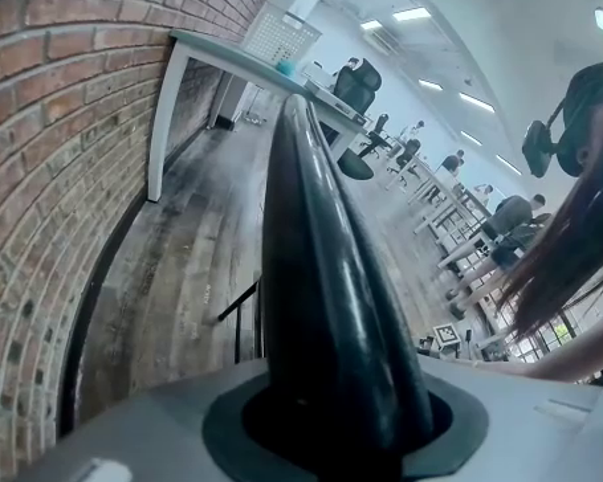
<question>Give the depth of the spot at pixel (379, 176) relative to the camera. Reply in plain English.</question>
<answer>The camera is separated from the spot at pixel (379, 176) by 11.8 feet.</answer>
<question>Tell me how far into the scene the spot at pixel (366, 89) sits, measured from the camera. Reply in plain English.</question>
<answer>The spot at pixel (366, 89) is at a depth of 4.5 feet.</answer>
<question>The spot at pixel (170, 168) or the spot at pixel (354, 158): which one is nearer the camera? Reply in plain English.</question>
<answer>Weighing the spot at pixel (170, 168) against the spot at pixel (354, 158) for camera distance, the nearer is the spot at pixel (170, 168).</answer>
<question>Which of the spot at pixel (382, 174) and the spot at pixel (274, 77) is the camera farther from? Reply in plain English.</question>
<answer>Of the pair the spot at pixel (382, 174) and the spot at pixel (274, 77), the one farther out is the spot at pixel (382, 174).</answer>
